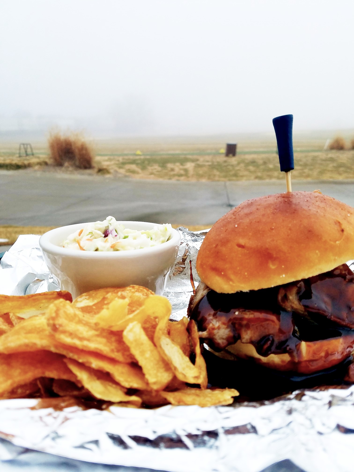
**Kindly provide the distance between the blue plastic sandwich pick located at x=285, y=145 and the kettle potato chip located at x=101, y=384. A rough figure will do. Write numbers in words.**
seventeen centimetres

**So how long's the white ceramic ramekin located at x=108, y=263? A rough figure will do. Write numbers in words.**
eight centimetres

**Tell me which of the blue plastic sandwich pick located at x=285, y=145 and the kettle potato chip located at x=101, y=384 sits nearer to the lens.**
the kettle potato chip

